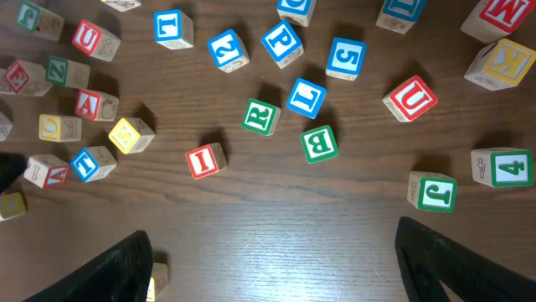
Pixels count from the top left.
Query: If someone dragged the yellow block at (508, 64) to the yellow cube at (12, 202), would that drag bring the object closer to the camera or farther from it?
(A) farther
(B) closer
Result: (A) farther
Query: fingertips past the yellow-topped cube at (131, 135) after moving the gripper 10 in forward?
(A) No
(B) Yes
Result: (B) Yes
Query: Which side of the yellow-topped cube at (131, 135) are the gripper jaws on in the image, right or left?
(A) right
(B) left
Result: (A) right
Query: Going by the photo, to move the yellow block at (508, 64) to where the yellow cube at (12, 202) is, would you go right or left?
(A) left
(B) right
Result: (A) left
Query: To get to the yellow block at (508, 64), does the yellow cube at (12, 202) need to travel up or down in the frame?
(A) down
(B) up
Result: (B) up
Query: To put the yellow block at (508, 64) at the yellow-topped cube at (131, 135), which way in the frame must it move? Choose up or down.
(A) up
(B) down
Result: (B) down
